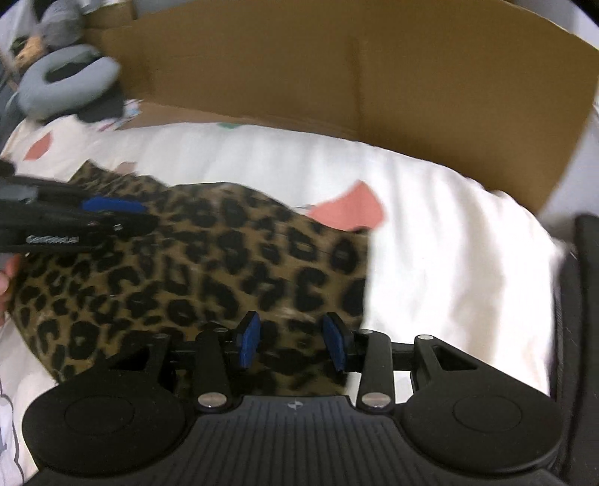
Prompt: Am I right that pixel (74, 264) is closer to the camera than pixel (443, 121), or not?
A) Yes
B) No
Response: A

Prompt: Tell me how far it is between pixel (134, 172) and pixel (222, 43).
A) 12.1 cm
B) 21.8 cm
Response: B

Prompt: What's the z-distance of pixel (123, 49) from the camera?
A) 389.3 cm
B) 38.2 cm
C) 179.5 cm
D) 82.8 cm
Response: B

